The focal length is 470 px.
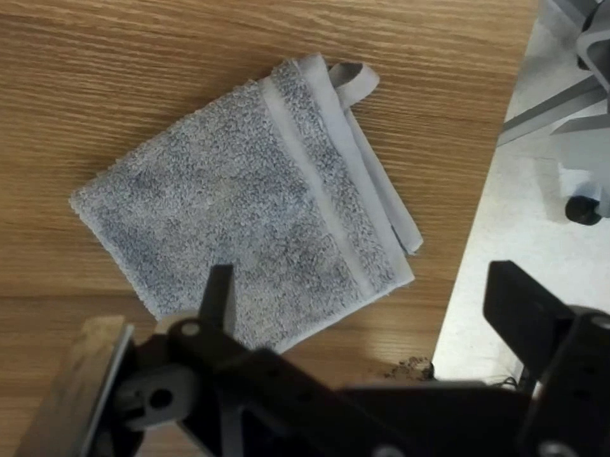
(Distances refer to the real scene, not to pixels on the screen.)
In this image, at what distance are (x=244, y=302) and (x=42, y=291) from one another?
5.46 inches

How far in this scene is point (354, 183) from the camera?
11.27 inches

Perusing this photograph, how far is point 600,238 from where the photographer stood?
114.1 centimetres

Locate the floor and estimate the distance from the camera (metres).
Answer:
(525, 223), 1.098 metres

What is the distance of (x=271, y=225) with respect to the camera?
0.973 ft

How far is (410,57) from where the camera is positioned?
276 millimetres

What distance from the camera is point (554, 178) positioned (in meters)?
1.059

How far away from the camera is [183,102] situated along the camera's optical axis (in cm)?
27.2

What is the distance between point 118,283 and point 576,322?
281 millimetres

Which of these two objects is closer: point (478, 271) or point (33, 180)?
point (33, 180)

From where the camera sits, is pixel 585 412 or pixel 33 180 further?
pixel 33 180

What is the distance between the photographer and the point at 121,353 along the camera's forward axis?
0.102 m

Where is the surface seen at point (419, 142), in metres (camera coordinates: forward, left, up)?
(0.297, -0.072, 0.054)

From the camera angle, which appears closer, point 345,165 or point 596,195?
point 345,165

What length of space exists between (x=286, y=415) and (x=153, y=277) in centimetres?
24.3

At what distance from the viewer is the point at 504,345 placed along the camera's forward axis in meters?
1.248

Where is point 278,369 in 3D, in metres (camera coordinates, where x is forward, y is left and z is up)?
(0.092, 0.005, -0.028)

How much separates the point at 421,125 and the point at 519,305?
0.177 metres
